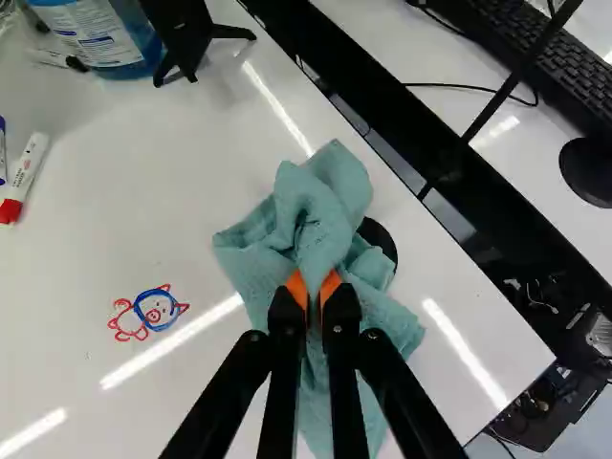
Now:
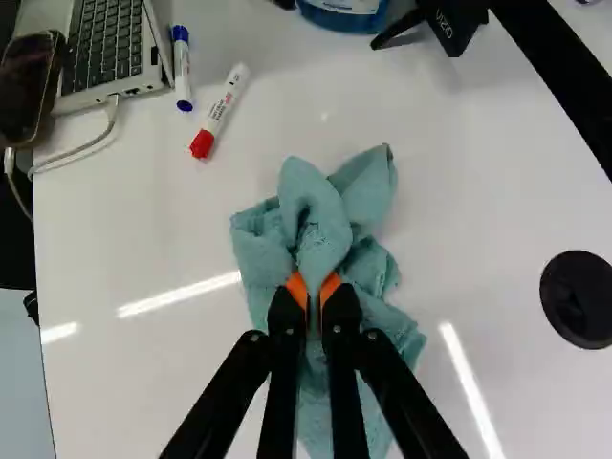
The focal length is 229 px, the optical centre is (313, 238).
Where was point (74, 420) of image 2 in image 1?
out of view
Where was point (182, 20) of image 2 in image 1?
[1, 106]
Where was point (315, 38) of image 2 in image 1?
[107, 91]
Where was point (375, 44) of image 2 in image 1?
[157, 83]
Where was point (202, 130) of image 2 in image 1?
[5, 199]
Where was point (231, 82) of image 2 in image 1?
[28, 151]
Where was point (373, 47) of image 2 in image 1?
[156, 86]
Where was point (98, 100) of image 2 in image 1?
out of view
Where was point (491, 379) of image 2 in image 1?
hidden
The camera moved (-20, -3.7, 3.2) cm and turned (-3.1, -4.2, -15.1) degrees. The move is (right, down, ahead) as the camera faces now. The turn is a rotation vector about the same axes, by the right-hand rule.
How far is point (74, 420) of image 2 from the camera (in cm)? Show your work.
Match in image 1: out of view, so can't triangulate
Depth by eye ≈ 19.6 cm
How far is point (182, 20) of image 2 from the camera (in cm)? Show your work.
Match in image 1: (1, 106)
Lens distortion: too large to triangulate
Depth by eye ≈ 29.5 cm
